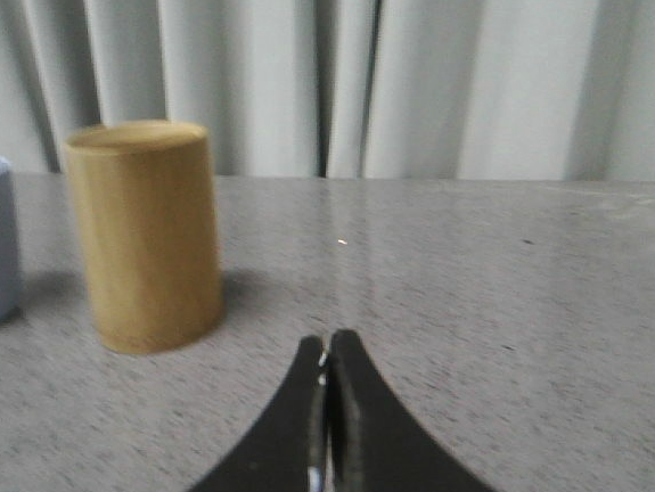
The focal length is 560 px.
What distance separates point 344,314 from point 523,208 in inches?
10.89

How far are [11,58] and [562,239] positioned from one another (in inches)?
25.95

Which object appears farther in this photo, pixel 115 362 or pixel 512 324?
pixel 512 324

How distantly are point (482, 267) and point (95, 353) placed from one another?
0.29 m

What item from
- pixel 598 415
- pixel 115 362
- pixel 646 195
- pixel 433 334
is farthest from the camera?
pixel 646 195

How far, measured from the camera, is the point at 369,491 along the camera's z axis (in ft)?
0.21

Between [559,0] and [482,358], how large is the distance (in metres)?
0.44

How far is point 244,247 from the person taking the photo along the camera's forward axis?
491 mm

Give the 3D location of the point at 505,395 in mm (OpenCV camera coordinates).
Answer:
(94, 79, 302)

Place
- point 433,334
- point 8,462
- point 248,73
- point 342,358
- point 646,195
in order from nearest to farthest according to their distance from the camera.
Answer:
point 342,358, point 8,462, point 433,334, point 646,195, point 248,73

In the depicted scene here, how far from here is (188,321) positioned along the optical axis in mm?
342

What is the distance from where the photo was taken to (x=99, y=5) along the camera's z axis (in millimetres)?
648

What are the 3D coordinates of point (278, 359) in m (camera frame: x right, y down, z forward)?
(-0.029, 0.067, 0.335)

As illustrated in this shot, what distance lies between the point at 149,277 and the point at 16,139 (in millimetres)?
517

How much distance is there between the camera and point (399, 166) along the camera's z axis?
0.68 meters

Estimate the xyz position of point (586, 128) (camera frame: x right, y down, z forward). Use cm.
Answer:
(29.3, -13.4, 63.7)

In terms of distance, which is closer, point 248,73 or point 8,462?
point 8,462

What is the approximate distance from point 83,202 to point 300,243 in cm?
22.5

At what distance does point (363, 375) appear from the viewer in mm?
93

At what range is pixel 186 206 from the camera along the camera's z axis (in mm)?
317

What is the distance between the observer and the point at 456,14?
619 mm

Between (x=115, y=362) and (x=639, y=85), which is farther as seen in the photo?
(x=639, y=85)

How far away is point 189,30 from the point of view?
2.115 feet
